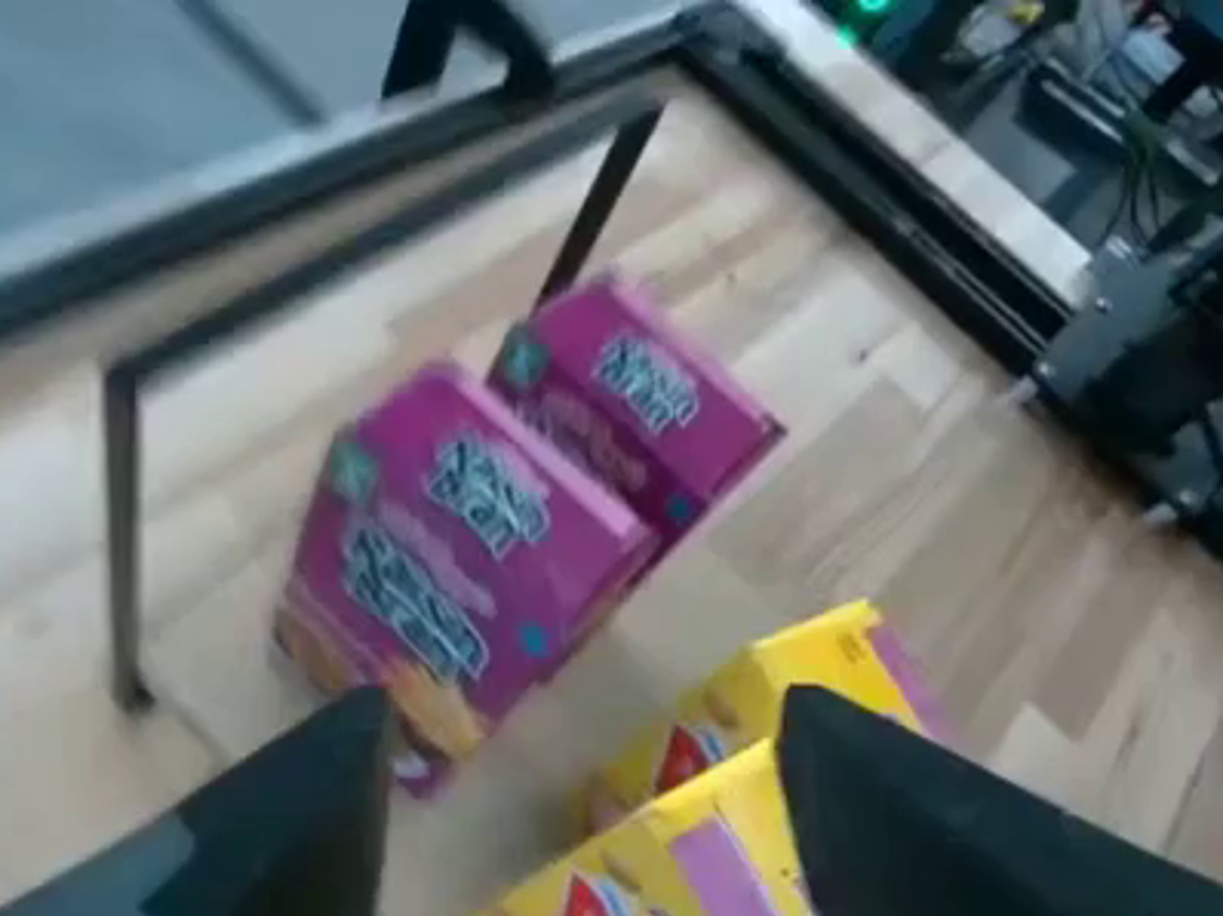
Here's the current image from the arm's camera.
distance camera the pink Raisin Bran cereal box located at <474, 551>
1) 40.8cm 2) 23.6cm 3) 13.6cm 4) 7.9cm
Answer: 2
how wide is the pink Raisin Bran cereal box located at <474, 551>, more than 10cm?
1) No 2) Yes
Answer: 1
